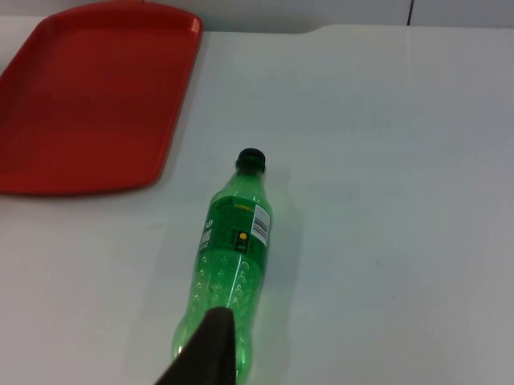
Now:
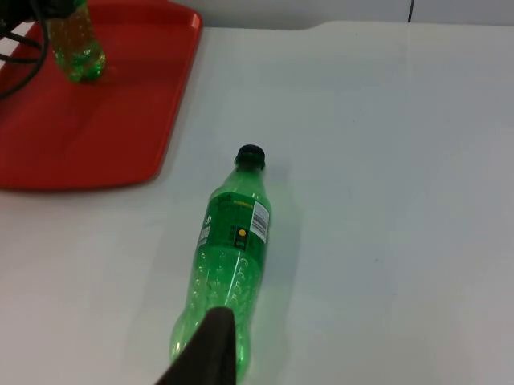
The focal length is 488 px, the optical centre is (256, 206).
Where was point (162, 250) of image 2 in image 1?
[164, 254]
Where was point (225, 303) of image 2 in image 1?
[226, 306]
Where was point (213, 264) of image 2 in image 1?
[214, 267]
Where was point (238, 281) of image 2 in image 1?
[239, 285]
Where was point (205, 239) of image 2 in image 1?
[206, 243]
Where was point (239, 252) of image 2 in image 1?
[240, 255]
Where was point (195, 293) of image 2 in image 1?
[196, 297]
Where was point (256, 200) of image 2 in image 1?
[257, 204]
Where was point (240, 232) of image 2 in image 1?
[241, 235]
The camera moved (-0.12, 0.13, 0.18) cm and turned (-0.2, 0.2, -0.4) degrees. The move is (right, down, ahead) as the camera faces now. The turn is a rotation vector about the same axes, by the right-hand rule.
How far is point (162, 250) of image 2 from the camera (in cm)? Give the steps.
Same point in image 1: (164, 254)
Lens distortion: small
Corrected for the turn = (164, 254) rotated by (0.2, -0.2, 0.4) degrees = (162, 252)
Shift in y = 252 - 250 = 2 px, too small to triangulate
Depth ~ 47.7 cm
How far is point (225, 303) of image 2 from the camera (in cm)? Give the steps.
Same point in image 1: (226, 306)
Lens distortion: small
Corrected for the turn = (226, 306) rotated by (0.2, -0.2, 0.4) degrees = (224, 304)
Shift in x = 224 - 225 = -1 px, too small to triangulate
Depth ~ 39.0 cm
